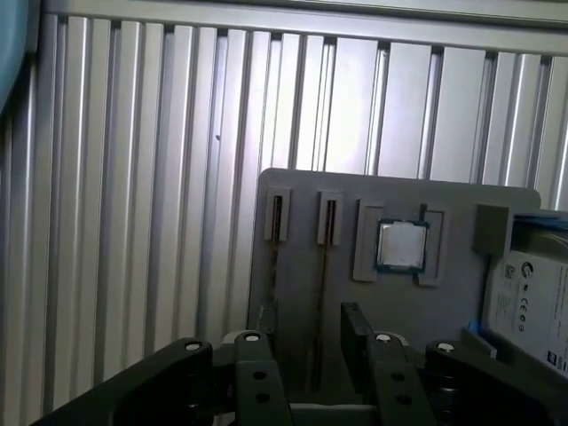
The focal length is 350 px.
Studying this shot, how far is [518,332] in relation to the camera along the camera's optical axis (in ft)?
0.703

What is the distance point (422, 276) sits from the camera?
0.817ft

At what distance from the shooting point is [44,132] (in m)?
0.266

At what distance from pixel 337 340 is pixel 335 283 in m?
0.043

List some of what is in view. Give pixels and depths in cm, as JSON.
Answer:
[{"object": "ram", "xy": [320, 285], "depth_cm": 25.8}, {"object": "small square silver chip", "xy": [401, 245], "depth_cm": 24.5}]

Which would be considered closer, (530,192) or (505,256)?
(505,256)

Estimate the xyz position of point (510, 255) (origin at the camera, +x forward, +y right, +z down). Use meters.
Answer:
(0.227, 0.148, 0.025)

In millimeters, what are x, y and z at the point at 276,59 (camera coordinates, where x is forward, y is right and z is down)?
(257, -6, -116)

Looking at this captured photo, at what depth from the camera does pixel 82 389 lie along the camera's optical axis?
27.7cm

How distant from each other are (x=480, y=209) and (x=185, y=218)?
216 mm

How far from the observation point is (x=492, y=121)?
0.837 ft

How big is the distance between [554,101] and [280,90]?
0.656 ft

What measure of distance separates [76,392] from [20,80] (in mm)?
250

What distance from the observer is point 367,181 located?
9.95 inches

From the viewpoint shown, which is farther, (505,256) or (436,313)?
(436,313)

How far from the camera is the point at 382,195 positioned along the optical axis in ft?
0.825

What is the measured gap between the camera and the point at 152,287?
0.274 meters
